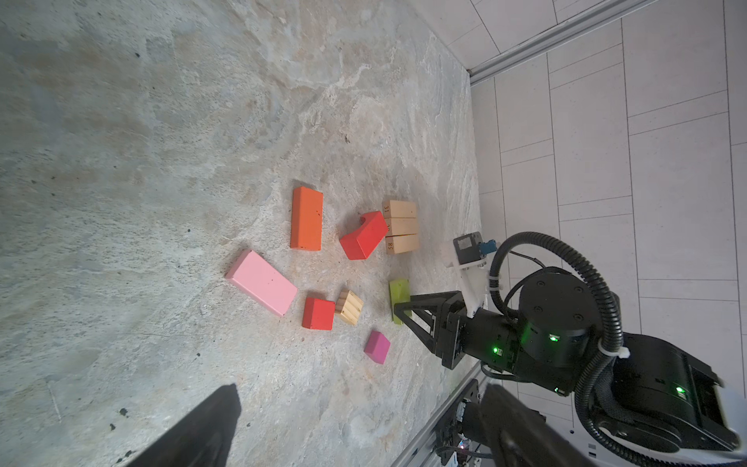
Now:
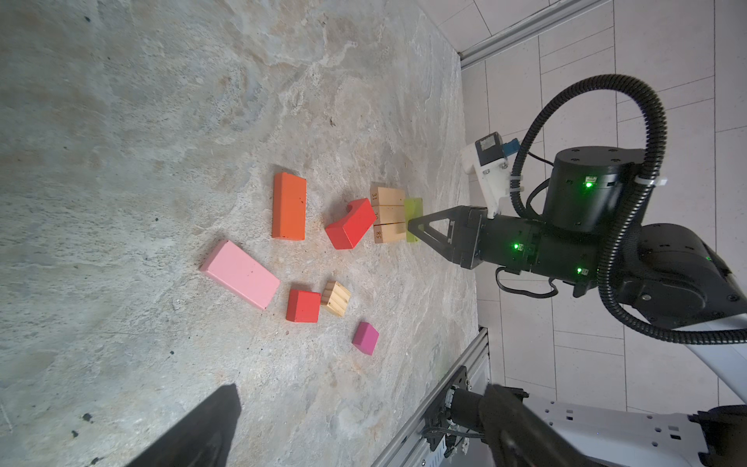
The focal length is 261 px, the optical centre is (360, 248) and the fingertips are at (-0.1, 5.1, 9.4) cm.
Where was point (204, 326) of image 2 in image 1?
[227, 330]
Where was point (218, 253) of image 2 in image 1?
[242, 262]
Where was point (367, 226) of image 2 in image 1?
[379, 238]
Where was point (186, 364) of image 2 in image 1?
[211, 365]
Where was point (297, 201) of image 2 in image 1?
[314, 214]
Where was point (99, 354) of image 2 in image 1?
[136, 353]
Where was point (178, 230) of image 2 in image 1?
[207, 240]
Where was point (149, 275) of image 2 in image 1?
[180, 281]
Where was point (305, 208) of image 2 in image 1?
[322, 220]
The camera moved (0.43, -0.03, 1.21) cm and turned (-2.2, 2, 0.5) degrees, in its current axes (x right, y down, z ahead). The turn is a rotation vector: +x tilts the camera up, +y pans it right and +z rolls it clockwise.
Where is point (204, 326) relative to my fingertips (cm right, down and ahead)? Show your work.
In image 1: (227, 330)
Lens distortion: small
With the camera's turn undone = (227, 330) rotated by (2.2, -2, -0.5) degrees = (218, 322)
Parallax in x = 218 - 204 = 14 px
Pixels from centre = 218 - 360 = -142 px
Depth = (focal length * move right - pixels from centre * move ahead) / parallax = (261 * 0.43 - (-142) * 1.21) / 14 = (112.23 - (-171.82)) / 14 = 284.05 / 14 = 20.3 cm
Right of the camera: about -12.1 cm
Down from the camera: about 5.6 cm
Offset = (right, down, depth) - fingertips = (-12.1, 5.6, 20.3) - (-0.1, 5.1, 9.4) = (-12.0, 0.5, 10.9) cm
Between the fingers? no
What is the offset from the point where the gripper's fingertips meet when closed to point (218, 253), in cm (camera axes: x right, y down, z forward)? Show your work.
In image 1: (242, 262)
Lens distortion: small
With the camera's turn undone = (242, 262) rotated by (2.2, -2, -0.5) degrees = (231, 253)
Parallax in x = 231 - 218 = 13 px
Pixels from centre = 231 - 360 = -129 px
Depth = (focal length * move right - pixels from centre * move ahead) / parallax = (261 * 0.43 - (-129) * 1.21) / 13 = (112.23 - (-156.09)) / 13 = 268.32 / 13 = 20.6 cm
Right of the camera = (x - centre x) * depth / focal length = (218 - 360) * 20.6 / 261 = -11.2 cm
Down from the camera = (y - centre y) * depth / focal length = (253 - 248) * 20.6 / 261 = 0.4 cm
Offset = (right, down, depth) - fingertips = (-11.2, 0.4, 20.6) - (-0.1, 5.1, 9.4) = (-11.1, -4.7, 11.2) cm
Between the fingers? no
